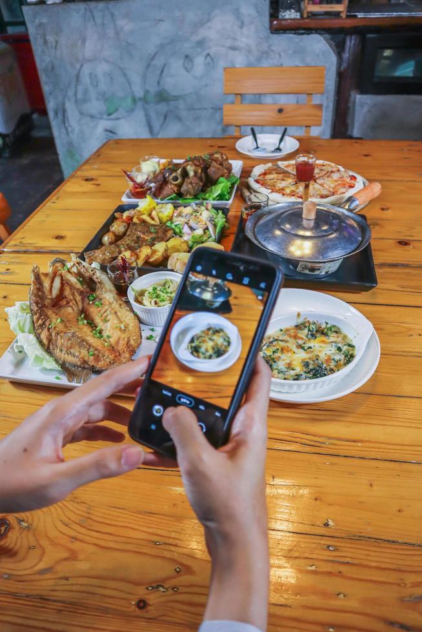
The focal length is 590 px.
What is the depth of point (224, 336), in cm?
56.4
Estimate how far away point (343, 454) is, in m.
0.614
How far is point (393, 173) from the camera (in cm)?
109.6
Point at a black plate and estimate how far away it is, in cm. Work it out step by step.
Position in the image: (110, 221)
Edge pixels: (81, 252), (228, 209)
Size in the image = √((228 − 81)² + (252 − 209)²) = 153 px
Real size ≈ 24.2 cm
Depth = focal length × real size / size in the image = 590 × 24.2 / 153 = 93.3 cm
